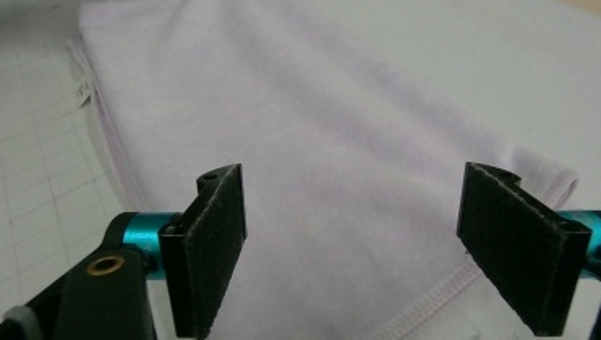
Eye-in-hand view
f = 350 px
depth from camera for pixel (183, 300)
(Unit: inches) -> roughly 2.7 inches
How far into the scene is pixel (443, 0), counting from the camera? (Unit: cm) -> roughly 30.5 centimeters
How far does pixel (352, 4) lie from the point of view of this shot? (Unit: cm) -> roughly 31.6 centimeters
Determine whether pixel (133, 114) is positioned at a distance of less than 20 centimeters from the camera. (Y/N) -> N
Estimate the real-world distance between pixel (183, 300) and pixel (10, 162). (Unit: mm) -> roughly 240 millimeters
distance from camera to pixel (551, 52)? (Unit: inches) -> roughly 9.8 inches
